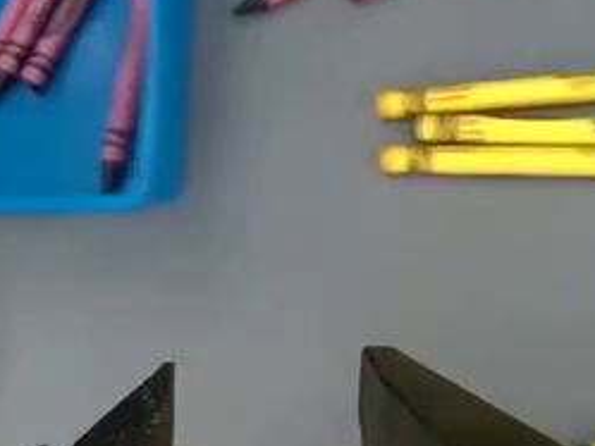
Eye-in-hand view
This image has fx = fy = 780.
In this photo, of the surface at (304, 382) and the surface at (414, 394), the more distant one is the surface at (304, 382).
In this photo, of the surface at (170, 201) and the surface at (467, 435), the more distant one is the surface at (170, 201).
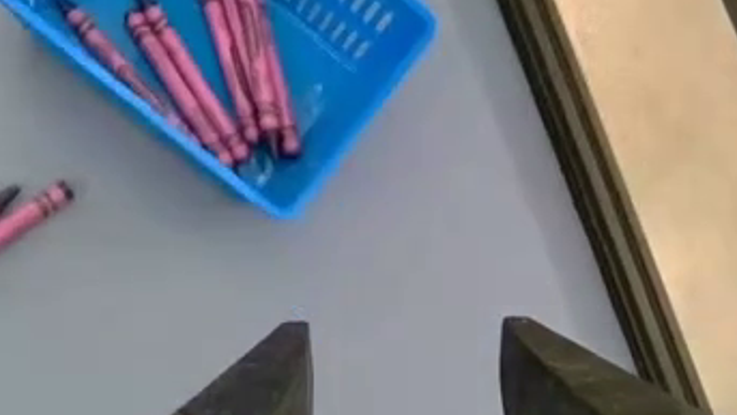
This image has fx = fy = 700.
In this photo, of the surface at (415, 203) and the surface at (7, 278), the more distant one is the surface at (415, 203).
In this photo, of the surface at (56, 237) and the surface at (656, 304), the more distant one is the surface at (656, 304).
